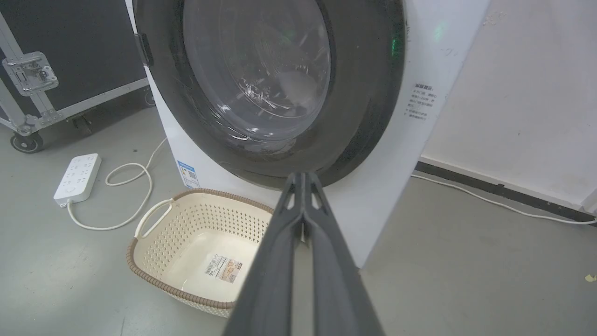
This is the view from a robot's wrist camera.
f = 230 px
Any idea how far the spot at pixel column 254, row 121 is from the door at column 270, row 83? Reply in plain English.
~97mm

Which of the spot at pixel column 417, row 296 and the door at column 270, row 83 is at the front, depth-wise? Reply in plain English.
The door at column 270, row 83 is nearer the lens.

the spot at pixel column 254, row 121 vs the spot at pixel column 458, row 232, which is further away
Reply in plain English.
The spot at pixel column 458, row 232, by depth.

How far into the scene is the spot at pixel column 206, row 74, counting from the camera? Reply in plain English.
That's 494mm.

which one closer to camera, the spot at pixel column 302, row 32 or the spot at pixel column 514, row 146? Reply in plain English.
That's the spot at pixel column 302, row 32.

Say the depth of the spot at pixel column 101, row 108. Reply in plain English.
The depth is 1209mm.

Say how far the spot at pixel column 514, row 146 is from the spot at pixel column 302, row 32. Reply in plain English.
Around 830mm.

